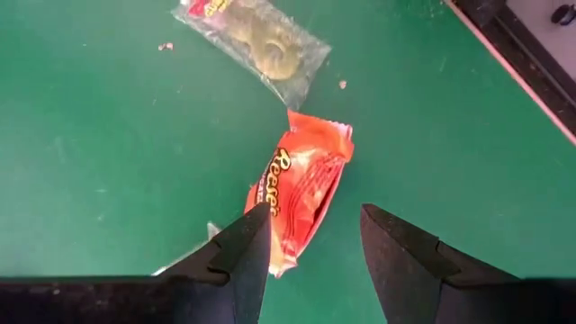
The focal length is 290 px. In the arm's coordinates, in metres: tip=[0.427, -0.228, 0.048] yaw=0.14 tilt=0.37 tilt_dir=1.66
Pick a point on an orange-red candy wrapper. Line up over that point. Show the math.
Orange-red candy wrapper: pixel (297, 184)
Spot straight below the gripper: (310, 205)
Error right in the image ≈ -0.007 m
Error up in the image ≈ 0.010 m
Image right, in the arm's axes = (cos(yaw), sin(yaw)) = (cos(0.14), sin(0.14)) = (0.990, 0.140)
Image up, in the arm's axes = (-sin(yaw), cos(yaw)) = (-0.140, 0.990)
Move = error right × image right + error up × image up = -0.007 × (0.990, 0.140) + 0.010 × (-0.140, 0.990) = (-0.008, 0.009) m
New position = tip + move = (0.427, -0.228) + (-0.008, 0.009) = (0.419, -0.219) m
Distance to move = √((-0.008)² + 0.009²) = 0.012 m
Lined up before the move (within 0.02 m)? 0.012 < 0.02, so yes
